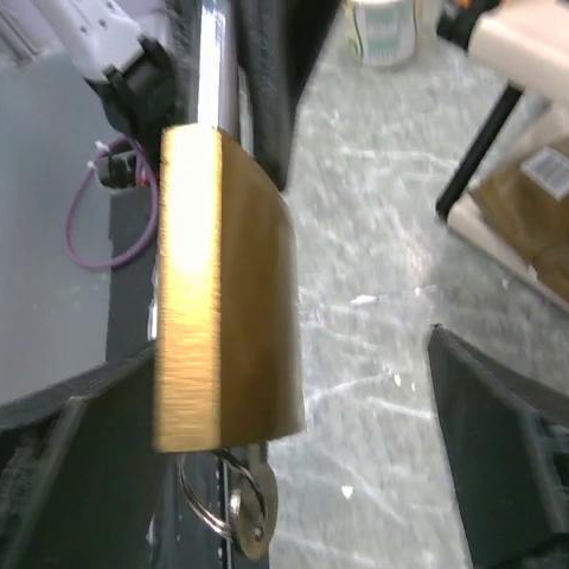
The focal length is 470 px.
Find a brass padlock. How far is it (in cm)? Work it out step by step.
Position in the image: (228, 349)
Edges: (229, 136), (229, 446)
Size in the image = 446 - 136 = 310 px
Real size: about 5.1 cm
Distance from the camera = focal length * real size / size in the image = 470 * 5.1 / 310 = 7.7 cm
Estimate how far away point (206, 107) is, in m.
0.089
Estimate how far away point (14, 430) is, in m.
0.070
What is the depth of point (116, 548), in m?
0.100
